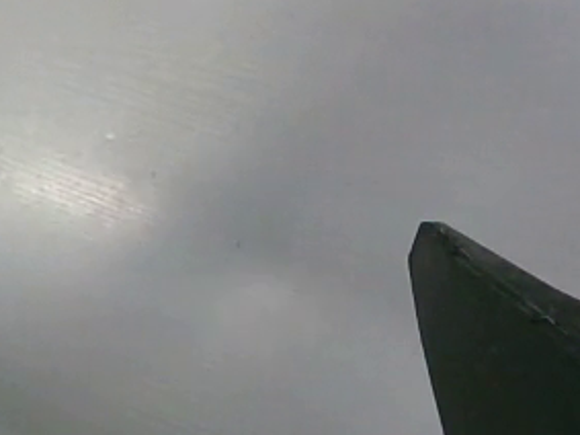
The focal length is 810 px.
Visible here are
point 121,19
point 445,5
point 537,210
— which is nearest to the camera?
point 537,210

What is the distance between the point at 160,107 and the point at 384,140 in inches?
4.70

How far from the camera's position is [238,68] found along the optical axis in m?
0.42

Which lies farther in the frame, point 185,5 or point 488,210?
point 185,5

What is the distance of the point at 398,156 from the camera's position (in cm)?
40.2

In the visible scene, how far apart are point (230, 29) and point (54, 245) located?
0.15m

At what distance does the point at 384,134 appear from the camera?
0.41 metres

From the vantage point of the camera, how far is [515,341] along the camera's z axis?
10.4 cm

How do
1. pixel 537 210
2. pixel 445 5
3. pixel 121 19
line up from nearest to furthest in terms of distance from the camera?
pixel 537 210
pixel 445 5
pixel 121 19

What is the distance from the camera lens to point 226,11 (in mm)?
431

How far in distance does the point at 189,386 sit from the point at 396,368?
99 mm

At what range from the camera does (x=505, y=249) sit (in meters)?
0.39

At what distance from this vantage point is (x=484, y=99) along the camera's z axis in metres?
0.40

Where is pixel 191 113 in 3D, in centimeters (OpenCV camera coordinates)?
(-5.3, -5.5, 42.2)

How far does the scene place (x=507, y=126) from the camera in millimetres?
397

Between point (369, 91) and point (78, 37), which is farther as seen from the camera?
point (78, 37)

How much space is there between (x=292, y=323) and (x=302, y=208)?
56 millimetres

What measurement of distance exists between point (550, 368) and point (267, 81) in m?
0.34

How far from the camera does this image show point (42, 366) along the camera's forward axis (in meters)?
0.41

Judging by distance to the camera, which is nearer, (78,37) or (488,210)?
(488,210)

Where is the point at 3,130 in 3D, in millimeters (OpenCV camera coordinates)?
(-162, -49, 438)

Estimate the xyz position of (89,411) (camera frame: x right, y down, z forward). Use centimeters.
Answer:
(-10.0, 9.5, 40.1)

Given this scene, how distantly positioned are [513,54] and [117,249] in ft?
0.73
